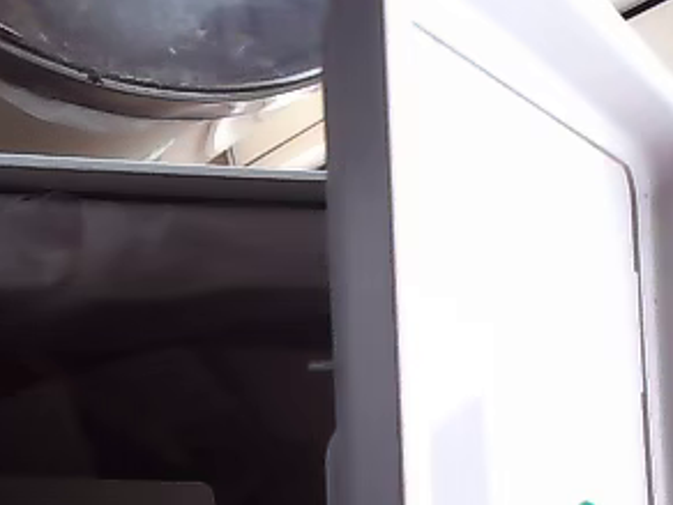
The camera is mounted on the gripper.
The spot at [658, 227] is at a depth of 0.265 m.
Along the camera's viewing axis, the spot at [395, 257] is 0.124 m out.
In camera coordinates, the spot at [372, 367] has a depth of 0.125 m.
